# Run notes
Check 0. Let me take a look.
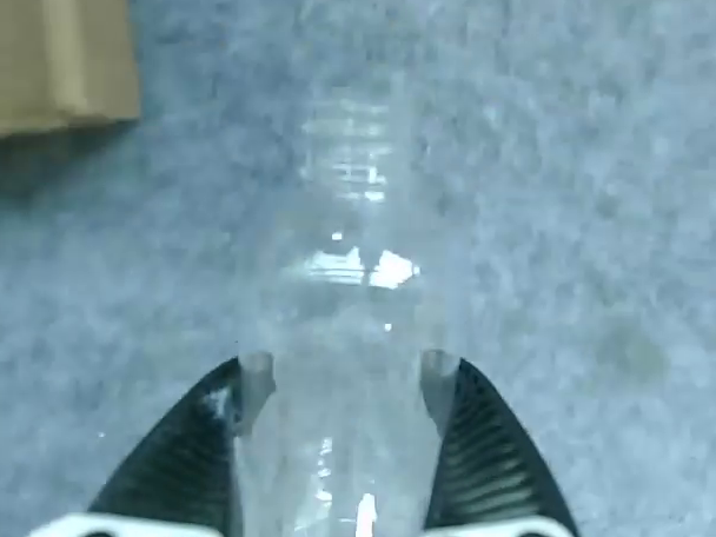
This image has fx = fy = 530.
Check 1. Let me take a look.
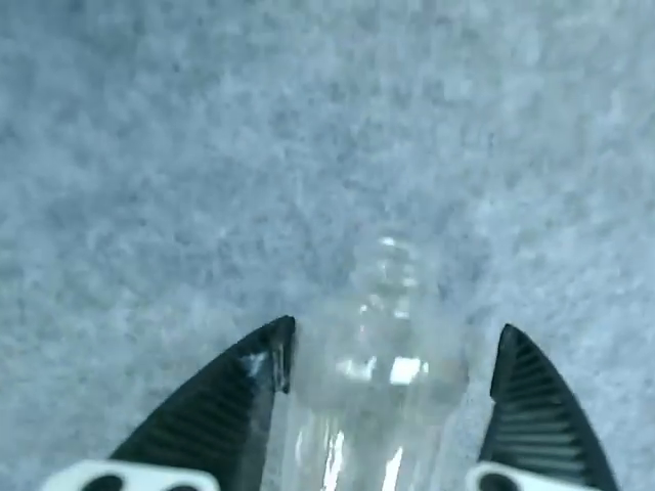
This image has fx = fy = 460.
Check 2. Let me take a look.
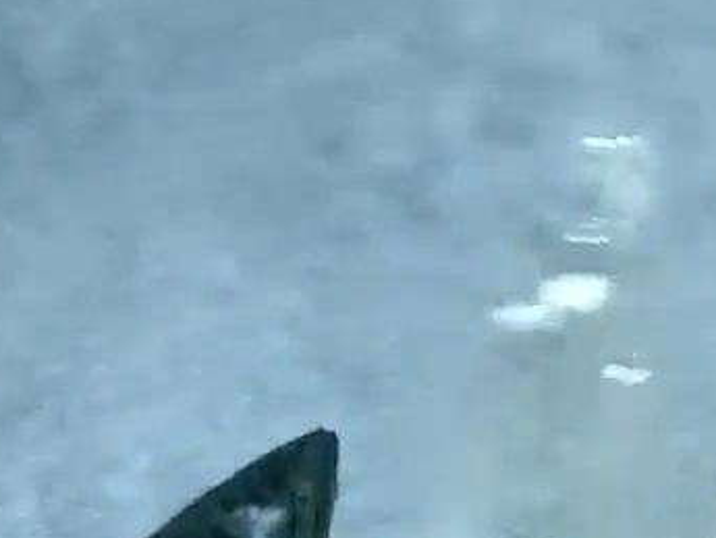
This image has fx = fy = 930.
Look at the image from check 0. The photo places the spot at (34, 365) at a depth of 0.17 m.
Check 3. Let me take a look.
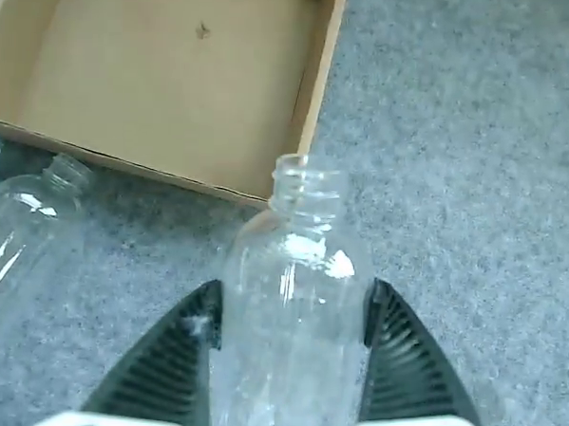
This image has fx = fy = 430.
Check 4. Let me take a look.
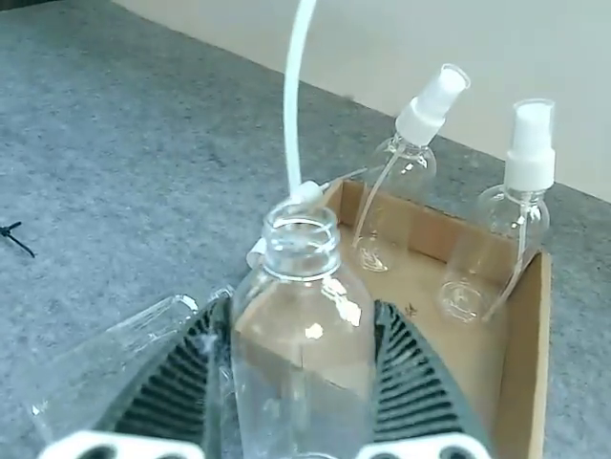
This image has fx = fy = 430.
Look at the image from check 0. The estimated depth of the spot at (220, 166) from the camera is 0.16 m.
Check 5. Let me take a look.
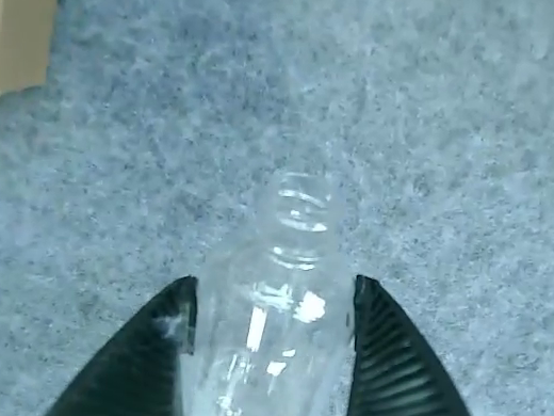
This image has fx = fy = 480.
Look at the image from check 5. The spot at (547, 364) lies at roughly 0.20 m from the camera.
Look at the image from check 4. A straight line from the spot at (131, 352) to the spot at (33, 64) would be 0.40 m long.
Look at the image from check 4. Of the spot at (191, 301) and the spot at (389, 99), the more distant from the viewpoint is the spot at (389, 99).
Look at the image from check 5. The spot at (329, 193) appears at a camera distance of 0.17 m.
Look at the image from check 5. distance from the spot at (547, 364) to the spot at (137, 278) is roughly 0.17 m
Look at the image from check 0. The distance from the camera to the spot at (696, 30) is 0.15 m.
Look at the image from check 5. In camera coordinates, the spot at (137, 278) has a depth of 0.18 m.
